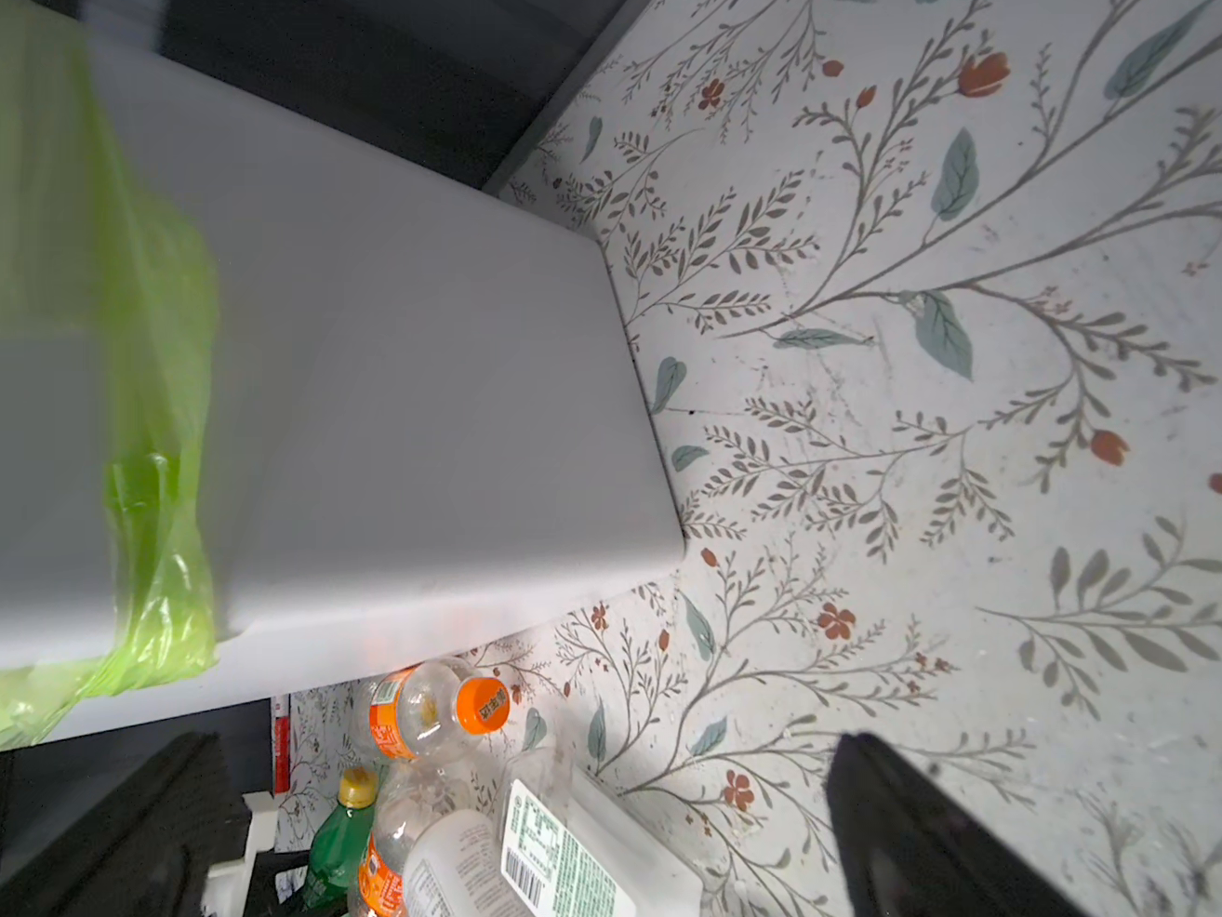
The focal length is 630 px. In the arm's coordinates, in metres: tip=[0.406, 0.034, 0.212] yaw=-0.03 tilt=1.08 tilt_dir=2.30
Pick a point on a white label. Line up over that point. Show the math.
White label: at (569, 890)
Going straight down, the gripper lands at: (981, 652)
Error right in the picture ≈ -0.180 m
Error up in the picture ≈ -0.116 m
Picture right, in the arm's axes = (cos(yaw), sin(yaw)) = (cos(-0.03), sin(-0.03)) = (1.000, -0.030)
Picture up, in the arm's axes = (-sin(yaw), cos(yaw)) = (0.030, 1.000)
Move = error right × picture right + error up × picture up = -0.180 × (1.000, -0.030) + (-0.116) × (0.030, 1.000) = (-0.183, -0.111) m
Goal = tip + move = (0.406, 0.034) + (-0.183, -0.111) = (0.223, -0.077) m
Length of the move = √((-0.183)² + (-0.111)²) = 0.214 m
Lined up before moving (within 0.02 m)? 0.214 ≥ 0.02, so no
